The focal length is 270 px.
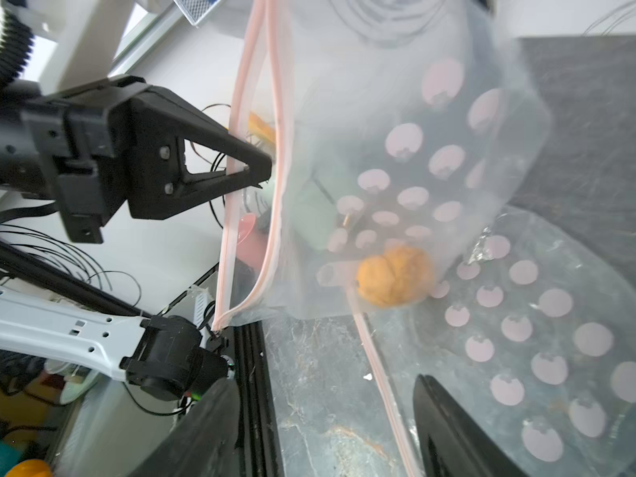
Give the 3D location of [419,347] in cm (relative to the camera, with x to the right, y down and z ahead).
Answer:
(11.3, 11.3, 29.4)

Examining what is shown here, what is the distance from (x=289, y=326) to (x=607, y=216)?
1.333ft

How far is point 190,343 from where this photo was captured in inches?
14.86

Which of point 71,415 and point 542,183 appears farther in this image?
point 71,415

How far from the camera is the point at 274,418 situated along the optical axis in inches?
13.82

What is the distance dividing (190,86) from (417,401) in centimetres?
56.6

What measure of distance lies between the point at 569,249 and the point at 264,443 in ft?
1.33

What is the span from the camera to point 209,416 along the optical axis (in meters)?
0.07

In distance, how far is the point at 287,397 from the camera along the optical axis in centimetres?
35.7

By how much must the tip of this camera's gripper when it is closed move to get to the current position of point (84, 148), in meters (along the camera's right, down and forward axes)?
(-0.107, -0.088, 0.026)

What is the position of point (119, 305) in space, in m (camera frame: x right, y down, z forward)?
(-0.469, 0.147, 0.644)

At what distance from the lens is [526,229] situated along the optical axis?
298mm

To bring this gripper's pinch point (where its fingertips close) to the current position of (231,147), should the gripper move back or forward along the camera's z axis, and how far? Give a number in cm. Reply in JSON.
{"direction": "forward", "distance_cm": 7.3}

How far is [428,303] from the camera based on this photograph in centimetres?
31.5

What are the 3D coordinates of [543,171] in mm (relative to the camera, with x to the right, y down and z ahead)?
(285, -80, 328)

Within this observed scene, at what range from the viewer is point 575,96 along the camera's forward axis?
36.5 cm

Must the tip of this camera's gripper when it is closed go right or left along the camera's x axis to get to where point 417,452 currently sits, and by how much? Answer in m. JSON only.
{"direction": "right", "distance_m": 0.088}

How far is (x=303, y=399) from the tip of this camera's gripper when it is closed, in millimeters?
285

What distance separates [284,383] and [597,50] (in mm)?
649

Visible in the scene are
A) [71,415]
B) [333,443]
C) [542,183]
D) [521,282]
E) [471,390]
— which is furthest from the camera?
[71,415]

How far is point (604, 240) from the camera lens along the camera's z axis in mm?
250

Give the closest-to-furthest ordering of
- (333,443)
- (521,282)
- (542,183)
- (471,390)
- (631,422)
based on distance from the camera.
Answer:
(631,422) < (471,390) < (521,282) < (333,443) < (542,183)

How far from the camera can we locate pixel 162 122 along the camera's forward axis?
0.477 ft

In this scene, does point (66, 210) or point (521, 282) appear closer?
point (66, 210)

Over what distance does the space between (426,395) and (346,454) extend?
0.830 feet

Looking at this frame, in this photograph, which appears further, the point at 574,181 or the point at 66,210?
the point at 574,181

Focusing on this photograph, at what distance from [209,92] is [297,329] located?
427 millimetres
